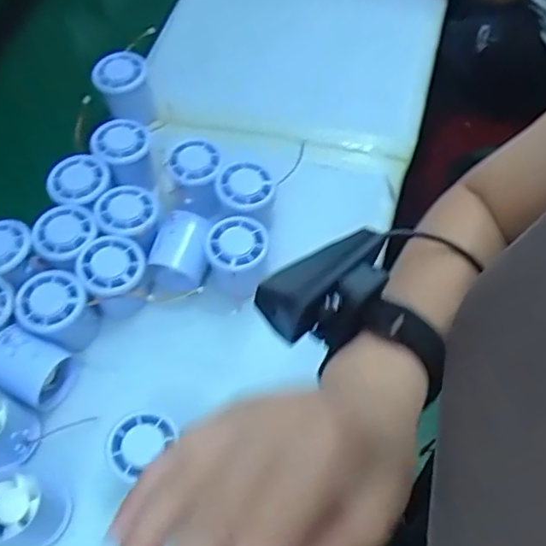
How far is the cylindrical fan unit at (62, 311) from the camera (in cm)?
46.9
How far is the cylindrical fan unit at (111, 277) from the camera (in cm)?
48.5
